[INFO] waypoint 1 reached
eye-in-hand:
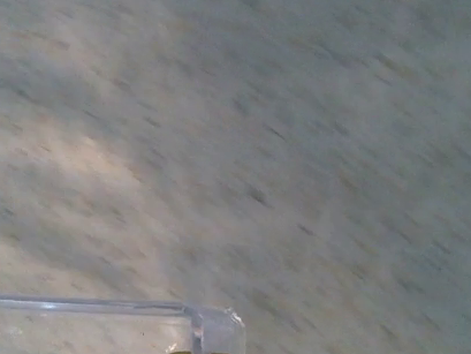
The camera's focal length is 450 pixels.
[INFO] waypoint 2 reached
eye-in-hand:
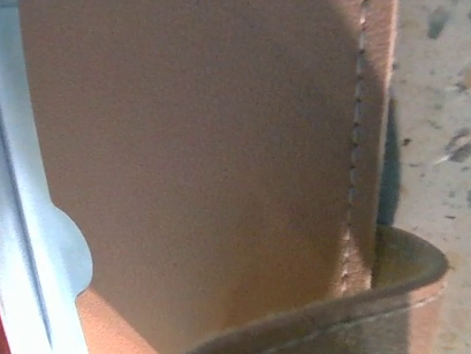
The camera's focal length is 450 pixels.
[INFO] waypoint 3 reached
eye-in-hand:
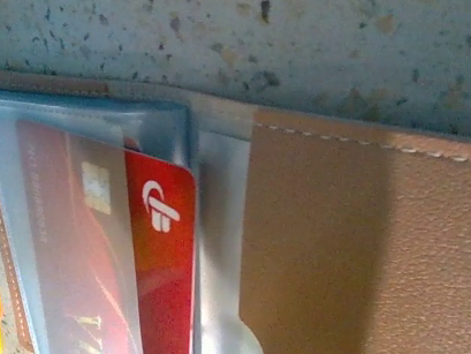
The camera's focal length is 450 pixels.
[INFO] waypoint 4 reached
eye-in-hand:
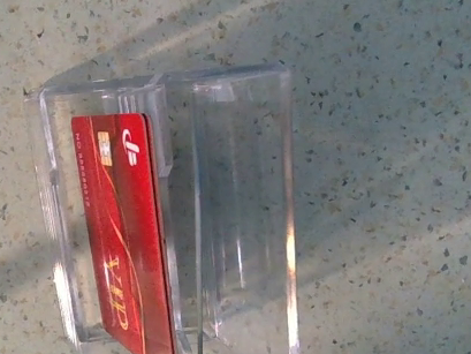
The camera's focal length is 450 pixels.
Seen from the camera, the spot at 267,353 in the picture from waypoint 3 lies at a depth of nine centimetres.
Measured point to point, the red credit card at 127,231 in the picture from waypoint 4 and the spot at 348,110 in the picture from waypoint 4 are ten centimetres apart.
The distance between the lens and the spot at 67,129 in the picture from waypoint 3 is ten centimetres.
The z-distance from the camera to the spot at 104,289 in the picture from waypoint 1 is seventeen centimetres.
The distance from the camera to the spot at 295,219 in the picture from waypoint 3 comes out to eight centimetres.
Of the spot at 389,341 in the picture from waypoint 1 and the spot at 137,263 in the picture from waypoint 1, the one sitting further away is the spot at 137,263 in the picture from waypoint 1.
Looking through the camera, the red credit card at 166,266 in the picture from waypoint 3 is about nine centimetres away.
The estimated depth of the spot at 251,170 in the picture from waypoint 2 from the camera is seven centimetres.
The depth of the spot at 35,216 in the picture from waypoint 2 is nine centimetres.
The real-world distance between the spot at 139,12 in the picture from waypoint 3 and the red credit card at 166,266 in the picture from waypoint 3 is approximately five centimetres.
